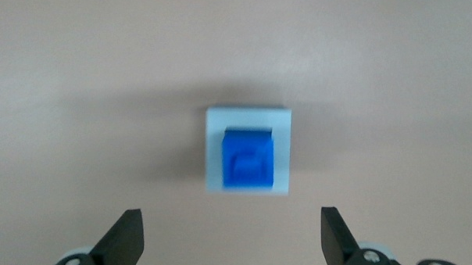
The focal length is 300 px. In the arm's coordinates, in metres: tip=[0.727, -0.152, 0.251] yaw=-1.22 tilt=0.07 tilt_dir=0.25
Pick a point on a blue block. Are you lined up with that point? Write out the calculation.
Blue block: pixel (247, 148)
Going straight down, the gripper lands at: (243, 148)
Gap right in the picture ≈ 0.003 m
Gap up in the picture ≈ -0.001 m
Picture right, in the arm's axes = (cos(yaw), sin(yaw)) = (cos(-1.22), sin(-1.22)) = (0.344, -0.939)
Picture up, in the arm's axes = (-sin(yaw), cos(yaw)) = (0.939, 0.344)
Move = gap right · picture right + gap up · picture up = 0.003 · (0.344, -0.939) + (-0.001) · (0.939, 0.344) = (0.000, -0.003) m
Target = tip + move = (0.727, -0.152) + (0.000, -0.003) = (0.727, -0.155) m
Distance to move = √(0.000² + (-0.003)²) = 0.003 m
Lined up (within 0.02 m)? 0.003 < 0.02, so yes
